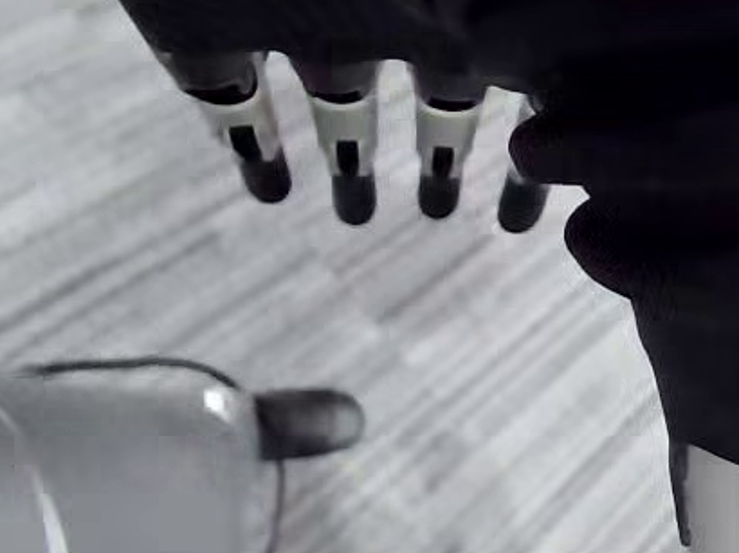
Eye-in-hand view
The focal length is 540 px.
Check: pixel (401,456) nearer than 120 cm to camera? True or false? True.
